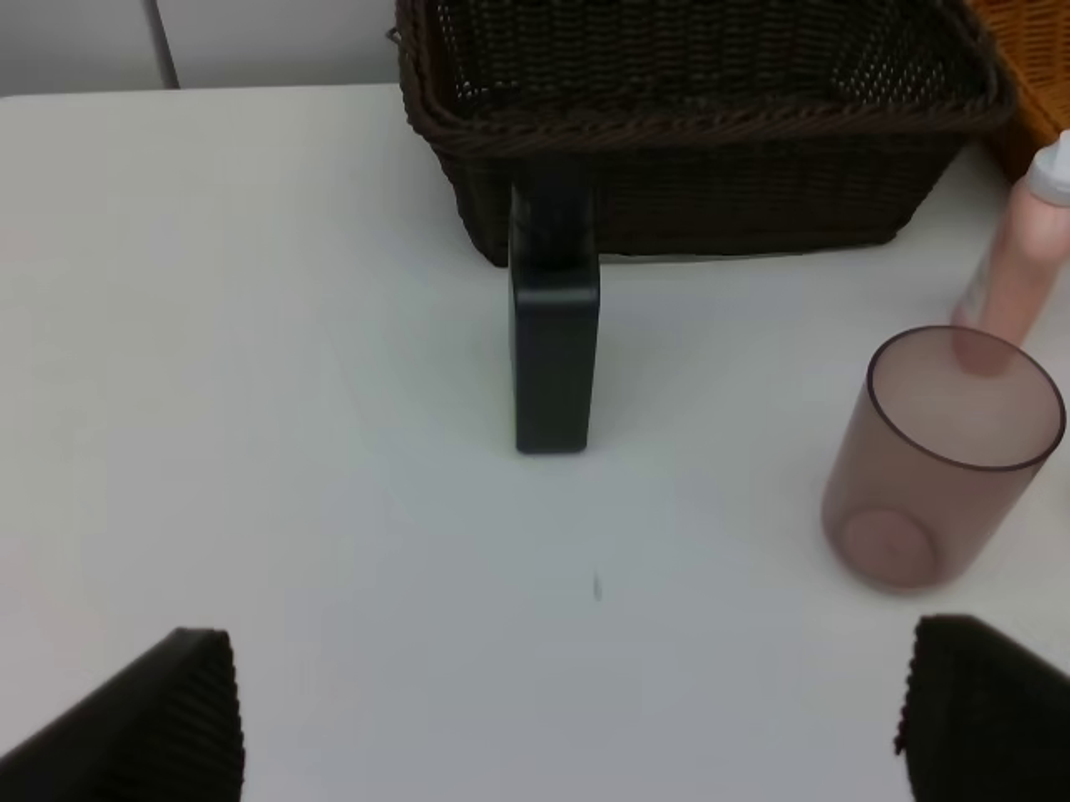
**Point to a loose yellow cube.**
I can't answer that: there isn't a loose yellow cube in the photo.

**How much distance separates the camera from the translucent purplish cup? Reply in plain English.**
The distance from the camera to the translucent purplish cup is 351 mm.

